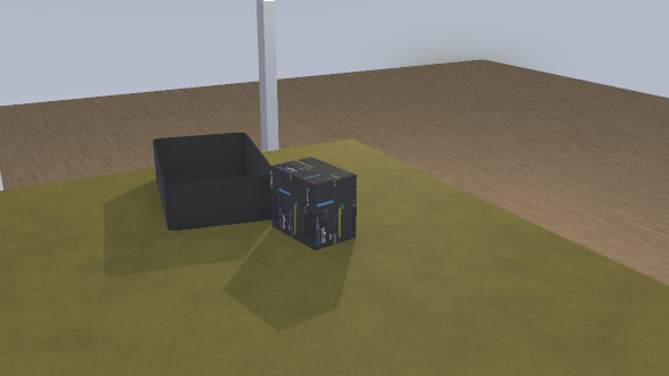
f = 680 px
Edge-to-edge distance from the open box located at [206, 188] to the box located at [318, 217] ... 0.024 meters
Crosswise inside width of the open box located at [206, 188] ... 0.165 meters
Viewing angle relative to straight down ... 70 deg
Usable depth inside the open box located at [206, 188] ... 0.071 meters
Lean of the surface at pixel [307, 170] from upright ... 90 deg
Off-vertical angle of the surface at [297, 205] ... 0 deg
